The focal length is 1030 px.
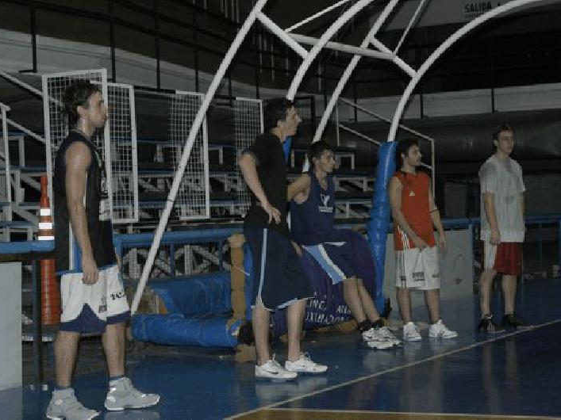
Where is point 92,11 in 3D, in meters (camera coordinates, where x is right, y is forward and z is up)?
(-2.53, 13.92, 2.68)

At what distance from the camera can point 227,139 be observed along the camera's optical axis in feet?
51.1

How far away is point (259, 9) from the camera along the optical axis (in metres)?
8.96

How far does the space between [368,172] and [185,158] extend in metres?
8.86

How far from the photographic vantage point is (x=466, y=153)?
18.7 metres

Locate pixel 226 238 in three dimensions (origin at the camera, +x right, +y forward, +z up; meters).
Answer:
(-0.57, 10.88, -0.30)

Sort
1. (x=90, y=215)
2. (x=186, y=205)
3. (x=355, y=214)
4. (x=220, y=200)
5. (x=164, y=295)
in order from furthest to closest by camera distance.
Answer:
1. (x=355, y=214)
2. (x=220, y=200)
3. (x=186, y=205)
4. (x=164, y=295)
5. (x=90, y=215)

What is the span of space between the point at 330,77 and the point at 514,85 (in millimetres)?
7098

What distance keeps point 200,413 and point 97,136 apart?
535cm

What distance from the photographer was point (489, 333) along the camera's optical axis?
975 centimetres

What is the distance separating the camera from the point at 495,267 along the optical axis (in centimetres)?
988

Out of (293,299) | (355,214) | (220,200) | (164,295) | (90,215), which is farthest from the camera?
(355,214)

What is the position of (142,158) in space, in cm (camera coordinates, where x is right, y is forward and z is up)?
(-201, 1504, 76)

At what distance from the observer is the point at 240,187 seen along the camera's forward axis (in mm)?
14540

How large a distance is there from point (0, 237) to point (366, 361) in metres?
5.84

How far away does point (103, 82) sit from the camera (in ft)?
31.2

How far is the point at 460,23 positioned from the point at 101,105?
1006 cm

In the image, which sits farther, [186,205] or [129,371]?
[186,205]

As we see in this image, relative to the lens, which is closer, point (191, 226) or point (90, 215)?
point (90, 215)

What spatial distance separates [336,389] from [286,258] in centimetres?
112

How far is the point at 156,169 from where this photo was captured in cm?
1308

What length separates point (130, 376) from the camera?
25.8ft

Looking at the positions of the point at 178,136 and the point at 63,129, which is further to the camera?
the point at 178,136
